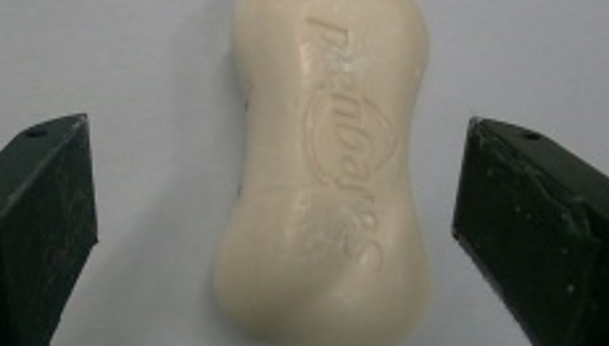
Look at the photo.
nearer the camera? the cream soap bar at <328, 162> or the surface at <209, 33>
The cream soap bar at <328, 162>.
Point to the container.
No container visible.
